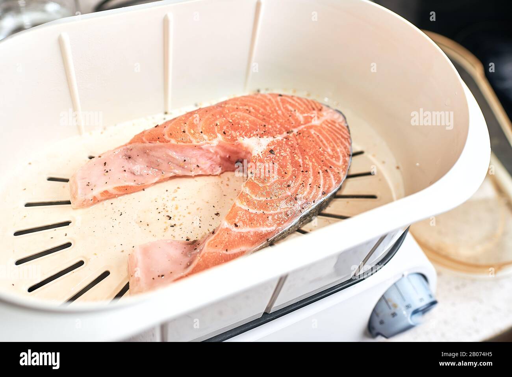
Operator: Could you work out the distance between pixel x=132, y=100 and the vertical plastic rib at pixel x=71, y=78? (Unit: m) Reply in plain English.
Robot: Approximately 0.045 meters.
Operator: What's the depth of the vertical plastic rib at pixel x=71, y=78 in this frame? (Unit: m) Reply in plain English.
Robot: Maybe 0.415 meters.
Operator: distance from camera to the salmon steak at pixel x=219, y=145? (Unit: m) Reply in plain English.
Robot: I'd estimate 0.425 meters.
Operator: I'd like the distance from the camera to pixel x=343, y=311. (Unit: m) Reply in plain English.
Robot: I'd say 0.400 meters.
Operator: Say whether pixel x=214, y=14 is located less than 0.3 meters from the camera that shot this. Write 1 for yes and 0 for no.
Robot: 0
